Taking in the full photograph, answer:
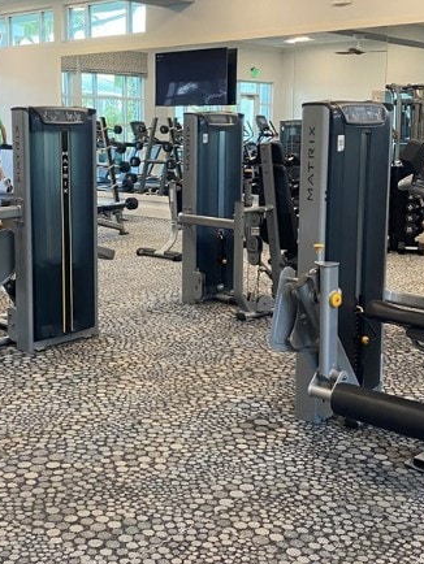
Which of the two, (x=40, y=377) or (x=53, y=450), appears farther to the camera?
(x=40, y=377)

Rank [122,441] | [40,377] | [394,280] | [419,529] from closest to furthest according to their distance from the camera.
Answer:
[419,529]
[122,441]
[40,377]
[394,280]

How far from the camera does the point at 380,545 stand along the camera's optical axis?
2429 millimetres

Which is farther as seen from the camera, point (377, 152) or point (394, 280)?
point (394, 280)

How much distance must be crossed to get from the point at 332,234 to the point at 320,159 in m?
0.35

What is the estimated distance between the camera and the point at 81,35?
35.0 ft

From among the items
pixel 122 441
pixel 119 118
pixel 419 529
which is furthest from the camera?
pixel 119 118

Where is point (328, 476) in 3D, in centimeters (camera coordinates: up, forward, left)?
(-73, 285, -43)

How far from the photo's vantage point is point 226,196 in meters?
5.28

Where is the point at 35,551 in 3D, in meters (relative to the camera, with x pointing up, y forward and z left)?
(-0.84, 2.29, 0.55)

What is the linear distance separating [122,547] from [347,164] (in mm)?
1812

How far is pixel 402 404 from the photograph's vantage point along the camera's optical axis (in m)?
2.81

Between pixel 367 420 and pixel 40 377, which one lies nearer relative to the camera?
pixel 367 420

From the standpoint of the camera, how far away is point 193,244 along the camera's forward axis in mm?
5215

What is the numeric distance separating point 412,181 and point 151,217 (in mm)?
6281

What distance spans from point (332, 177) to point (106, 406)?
1.48 meters

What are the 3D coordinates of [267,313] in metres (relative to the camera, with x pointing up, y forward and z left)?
(-0.21, 4.96, -0.37)

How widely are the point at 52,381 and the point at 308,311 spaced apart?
4.71ft

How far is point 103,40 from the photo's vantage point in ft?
33.4

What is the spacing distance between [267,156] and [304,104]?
1.49 meters

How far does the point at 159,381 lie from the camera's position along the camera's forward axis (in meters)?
3.74

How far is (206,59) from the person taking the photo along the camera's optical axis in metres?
9.37

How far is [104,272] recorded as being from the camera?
628 centimetres
